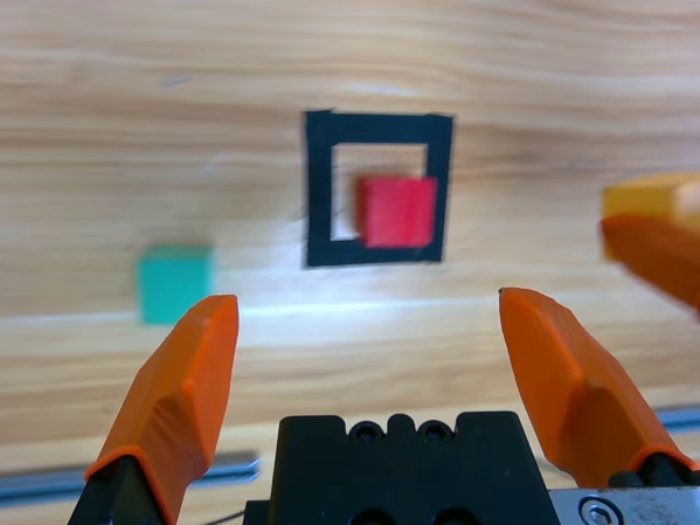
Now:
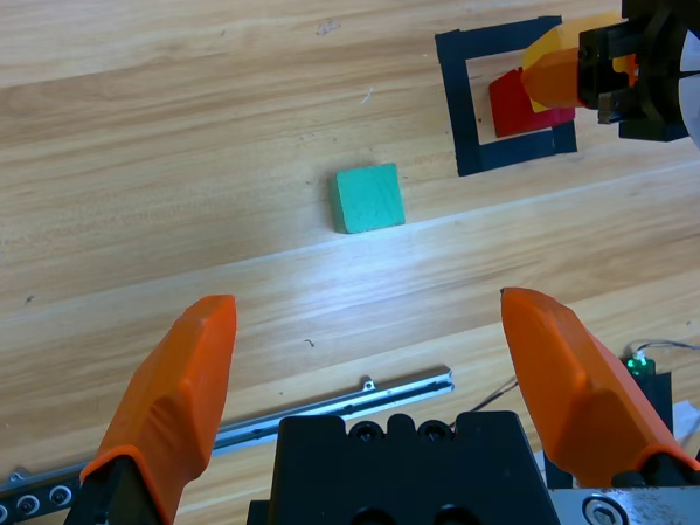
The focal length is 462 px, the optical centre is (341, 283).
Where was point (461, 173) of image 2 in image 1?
[308, 263]
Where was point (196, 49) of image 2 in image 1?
[8, 74]
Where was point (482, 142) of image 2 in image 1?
[333, 237]
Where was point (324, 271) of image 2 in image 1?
[134, 341]
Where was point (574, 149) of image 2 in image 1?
[438, 260]
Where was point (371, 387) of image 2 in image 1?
hidden
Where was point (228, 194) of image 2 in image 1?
[31, 244]
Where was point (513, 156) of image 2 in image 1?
[370, 256]
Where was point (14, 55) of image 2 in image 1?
out of view
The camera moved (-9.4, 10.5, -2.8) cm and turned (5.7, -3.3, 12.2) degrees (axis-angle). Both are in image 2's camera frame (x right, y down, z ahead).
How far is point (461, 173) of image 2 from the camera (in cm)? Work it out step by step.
Same point in image 1: (308, 263)
Lens distortion: small
Without the rotation = (308, 263) rotated by (-5.7, 3.3, -12.2) degrees = (336, 313)
Disparity in y = 313 - 173 = 140 px
Pixels from centre = 313 - 283 = 30 px
Depth = (focal length × move down - pixels from centre × move ahead) / disparity = (462 × 10.5 - 30 × (-2.8)) / 140 = (4851 - (-84)) / 140 = 4935 / 140 = 35.2 cm
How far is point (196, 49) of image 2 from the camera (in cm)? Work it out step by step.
Same point in image 1: (8, 74)
Lens distortion: small
Without the rotation = (8, 74) rotated by (-5.7, 3.3, -12.2) degrees = (27, 200)
Disparity in x = 27 - 196 = -169 px
Pixels from centre = 27 - 341 = -314 px
Depth = (focal length × move right - pixels from centre × move ahead) / disparity = (462 × (-9.4) - (-314) × (-2.8)) / (-169) = (-4342.8 - 879.2) / (-169) = -5222 / (-169) = 30.9 cm
